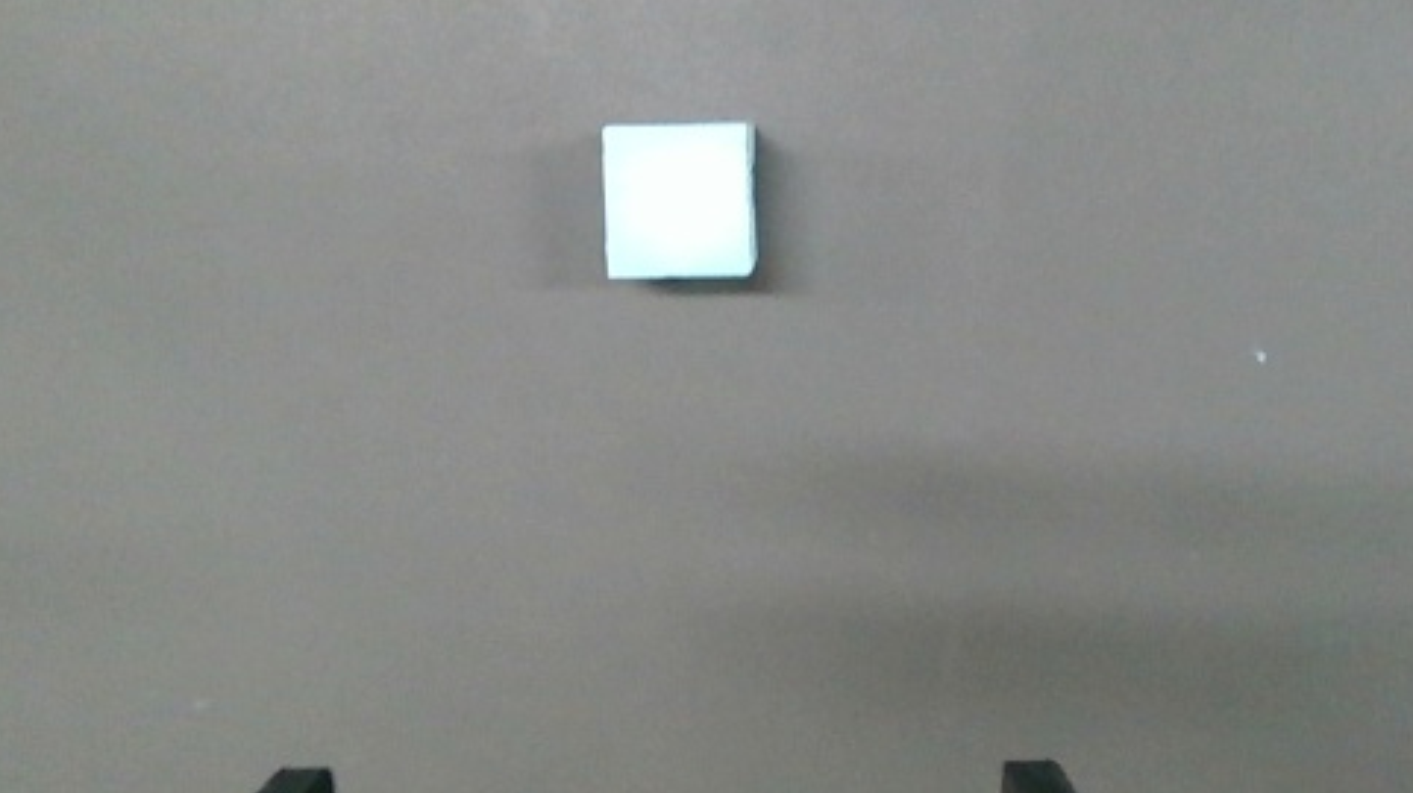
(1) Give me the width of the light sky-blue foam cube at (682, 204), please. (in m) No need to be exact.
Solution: The physical width of the light sky-blue foam cube at (682, 204) comes out to 0.06 m.
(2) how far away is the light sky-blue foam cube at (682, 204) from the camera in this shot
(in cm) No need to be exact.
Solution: The distance from the camera to the light sky-blue foam cube at (682, 204) is 46 cm.
